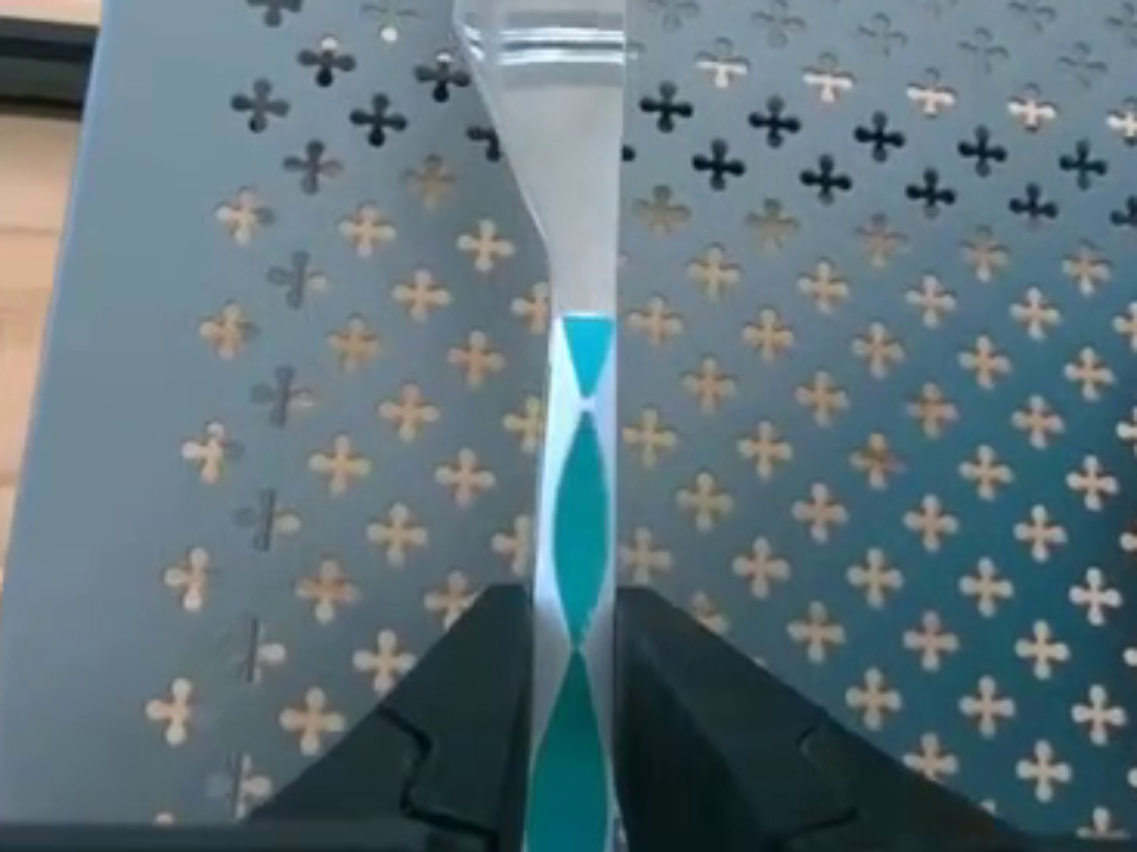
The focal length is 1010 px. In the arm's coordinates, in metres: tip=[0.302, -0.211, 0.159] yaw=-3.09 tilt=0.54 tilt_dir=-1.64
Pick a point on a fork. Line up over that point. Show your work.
Fork: pixel (568, 525)
Where the gripper would land: (588, 622)
Error right in the image ≈ -0.002 m
Error up in the image ≈ 0.011 m
Image right, in the arm's axes = (cos(yaw), sin(yaw)) = (cos(-3.09), sin(-3.09)) = (-0.999, -0.052)
Image up, in the arm's axes = (-sin(yaw), cos(yaw)) = (0.052, -0.999)
Move = error right × image right + error up × image up = -0.002 × (-0.999, -0.052) + 0.011 × (0.052, -0.999) = (0.003, -0.011) m
New position = tip + move = (0.302, -0.211) + (0.003, -0.011) = (0.305, -0.222) m
Length of the move = √(0.003² + (-0.011)²) = 0.011 m
Lined up to begin with (within 0.02 m)? 0.011 < 0.02, so yes
